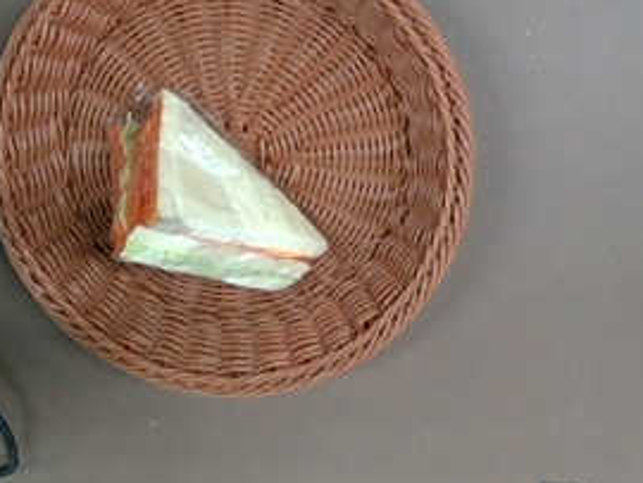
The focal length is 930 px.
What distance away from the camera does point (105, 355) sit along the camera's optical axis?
1.902 ft

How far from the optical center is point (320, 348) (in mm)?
588

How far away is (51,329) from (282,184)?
0.190 meters

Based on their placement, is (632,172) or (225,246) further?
(632,172)

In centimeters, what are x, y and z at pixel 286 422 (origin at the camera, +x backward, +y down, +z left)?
(-65.0, 12.5, 2.4)

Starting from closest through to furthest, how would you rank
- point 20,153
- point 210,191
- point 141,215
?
point 141,215 < point 210,191 < point 20,153

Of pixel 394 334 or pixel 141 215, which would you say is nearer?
pixel 141 215

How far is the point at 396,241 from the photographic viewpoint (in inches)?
23.26

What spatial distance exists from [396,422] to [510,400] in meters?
0.081

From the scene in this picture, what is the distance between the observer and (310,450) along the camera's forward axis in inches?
25.78

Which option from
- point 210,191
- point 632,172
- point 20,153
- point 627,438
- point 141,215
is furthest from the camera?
point 627,438

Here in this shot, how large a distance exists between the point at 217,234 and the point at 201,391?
126mm

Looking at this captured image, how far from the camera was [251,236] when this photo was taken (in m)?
0.530

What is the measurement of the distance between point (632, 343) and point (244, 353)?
0.265 metres

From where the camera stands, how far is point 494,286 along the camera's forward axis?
62.4 cm

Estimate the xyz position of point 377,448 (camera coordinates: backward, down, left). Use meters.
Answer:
(-0.654, 0.145, -0.040)

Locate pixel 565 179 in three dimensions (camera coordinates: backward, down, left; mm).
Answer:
(-606, -41, -161)

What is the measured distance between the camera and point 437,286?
625 mm

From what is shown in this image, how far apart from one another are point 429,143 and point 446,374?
0.171 meters

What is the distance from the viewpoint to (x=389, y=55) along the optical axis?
55.9 centimetres

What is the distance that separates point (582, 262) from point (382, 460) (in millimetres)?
196

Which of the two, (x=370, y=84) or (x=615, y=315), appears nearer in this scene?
(x=370, y=84)

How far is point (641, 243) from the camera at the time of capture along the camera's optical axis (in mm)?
616
